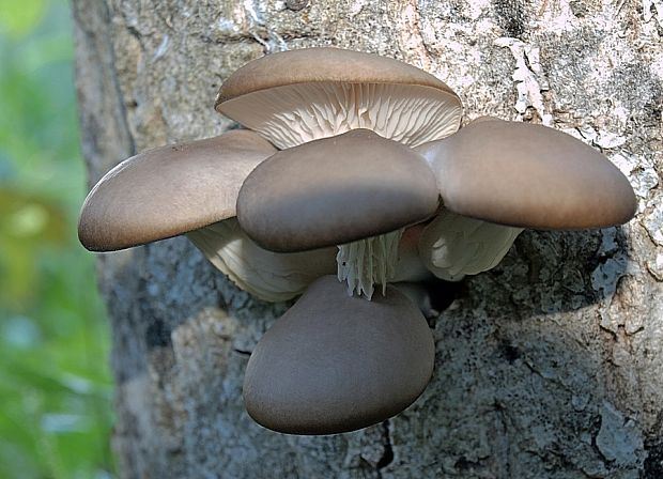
Looking through the camera, the spot at pixel (394, 13) is about 0.36 metres away.
Between the spot at pixel (394, 13) and the tan mushroom cap @ (337, 97), the distance is 0.06 metres.
The z-distance from the camera to the tan mushroom cap @ (337, 97) is 0.32 metres.
The spot at pixel (612, 357) has a depth from the camera of 0.36 metres.
